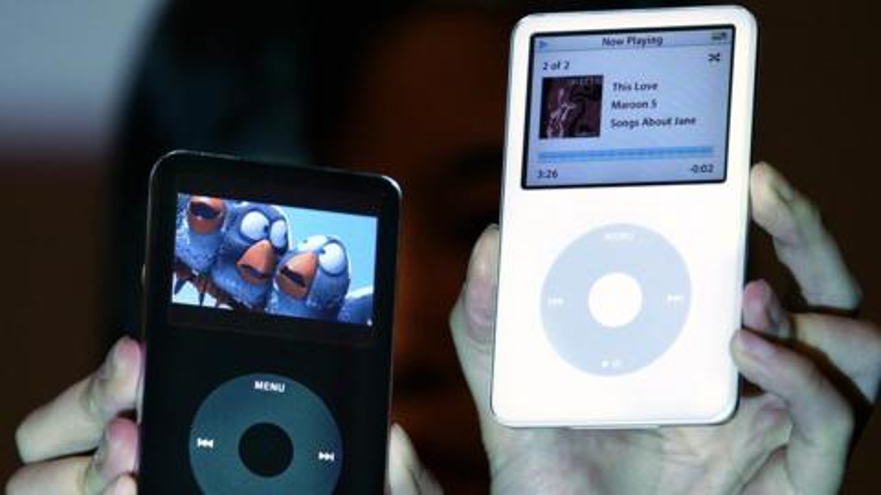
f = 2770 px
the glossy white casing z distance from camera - 68 cm
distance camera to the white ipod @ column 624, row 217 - 68 cm
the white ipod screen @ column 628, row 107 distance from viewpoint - 69 cm
